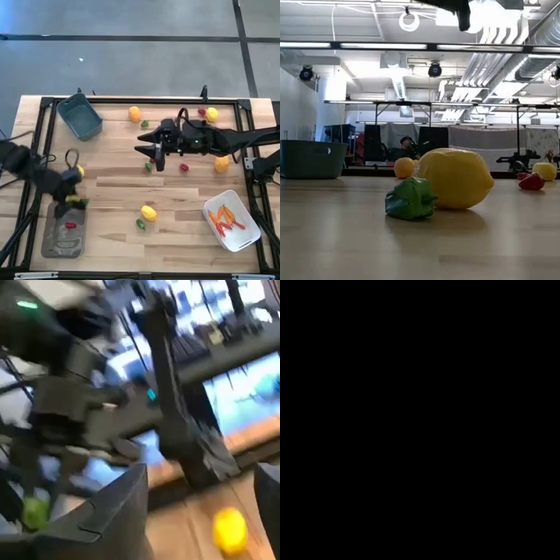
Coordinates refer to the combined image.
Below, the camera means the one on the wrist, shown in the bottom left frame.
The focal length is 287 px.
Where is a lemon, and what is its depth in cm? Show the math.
Position in the image: (229, 529)
Edge pixels: (230, 507), (230, 555)
Apparent size = 555 - 507 = 48 px
Real size: about 7.4 cm
Distance from the camera = focal length * real size / apparent size = 287 * 7.4 / 48 = 44.2 cm
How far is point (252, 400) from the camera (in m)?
2.70
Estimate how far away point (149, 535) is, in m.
0.56
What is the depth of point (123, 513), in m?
0.07
